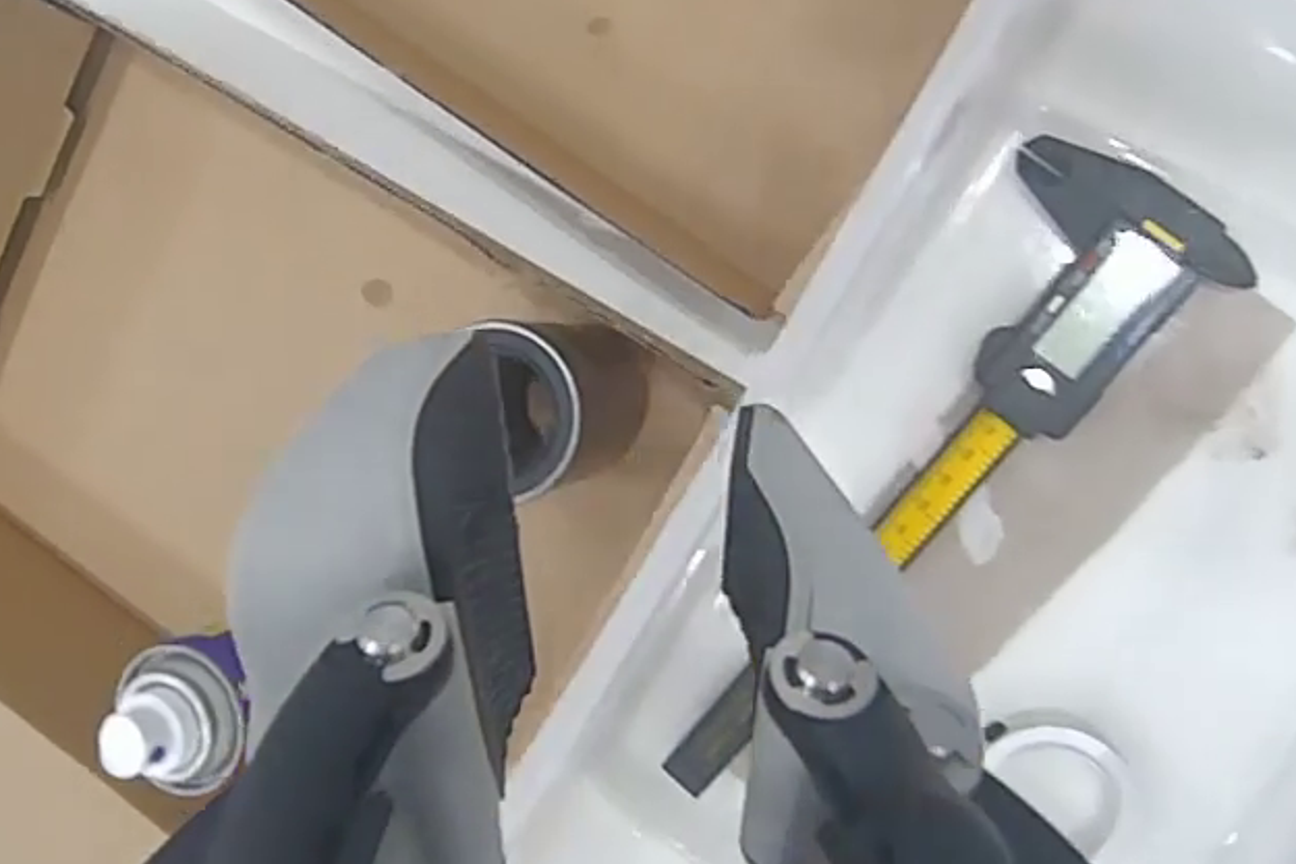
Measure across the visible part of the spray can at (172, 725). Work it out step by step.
Real size ≈ 4.2 cm
Edges: (172, 641), (172, 794)
Size in the image = 794 - 641 = 153 px
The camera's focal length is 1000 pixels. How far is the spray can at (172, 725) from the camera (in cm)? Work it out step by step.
Depth = focal length * real size / size in the image = 1000 * 4.2 / 153 = 27.5 cm
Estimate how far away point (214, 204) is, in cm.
37.2
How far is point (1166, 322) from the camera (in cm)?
28.4
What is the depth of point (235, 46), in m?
0.369
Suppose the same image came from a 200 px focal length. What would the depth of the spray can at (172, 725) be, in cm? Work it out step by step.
Depth = focal length * real size / size in the image = 200 * 4.2 / 153 = 5.5 cm
